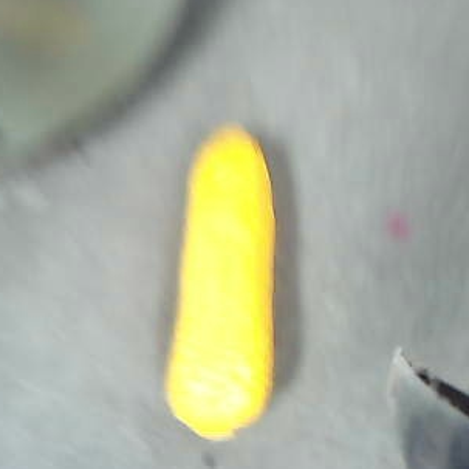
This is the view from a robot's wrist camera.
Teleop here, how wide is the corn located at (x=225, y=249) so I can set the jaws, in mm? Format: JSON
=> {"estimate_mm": 39}
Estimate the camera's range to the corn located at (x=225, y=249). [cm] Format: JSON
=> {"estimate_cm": 29.8}
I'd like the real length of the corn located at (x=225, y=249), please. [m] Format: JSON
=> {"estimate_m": 0.137}
